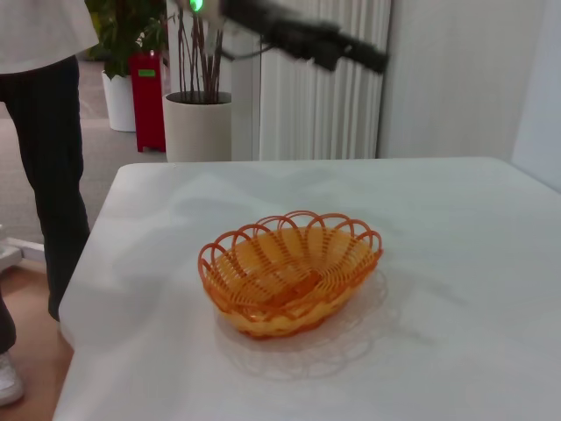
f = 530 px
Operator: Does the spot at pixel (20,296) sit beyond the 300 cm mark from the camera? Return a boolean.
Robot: false
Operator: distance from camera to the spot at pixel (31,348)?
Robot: Approximately 153.9 cm.
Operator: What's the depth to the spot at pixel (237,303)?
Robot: 38.2 cm or so.
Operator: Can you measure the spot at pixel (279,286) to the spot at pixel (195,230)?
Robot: That's roughly 15.4 cm.
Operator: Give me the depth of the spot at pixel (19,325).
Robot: Depth: 163.9 cm.
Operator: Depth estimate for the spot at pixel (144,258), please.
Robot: About 52.2 cm.
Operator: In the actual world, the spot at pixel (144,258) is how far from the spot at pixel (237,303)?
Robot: Around 17.6 cm.
